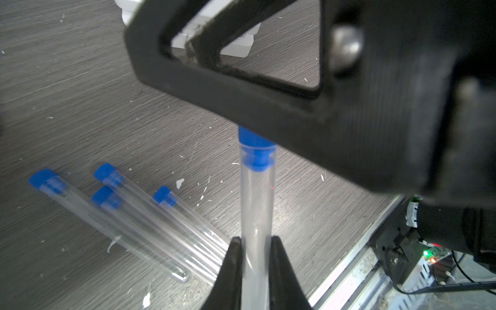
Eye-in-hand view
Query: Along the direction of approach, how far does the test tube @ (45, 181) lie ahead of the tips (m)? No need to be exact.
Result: 0.06 metres.
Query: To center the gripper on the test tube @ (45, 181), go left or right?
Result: Left.
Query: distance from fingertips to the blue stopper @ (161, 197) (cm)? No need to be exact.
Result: 12 centimetres.
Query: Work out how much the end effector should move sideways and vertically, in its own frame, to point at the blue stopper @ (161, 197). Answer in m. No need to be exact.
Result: 0.09 metres left, 0.03 metres down.
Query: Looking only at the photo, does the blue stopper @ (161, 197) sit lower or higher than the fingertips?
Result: Higher.
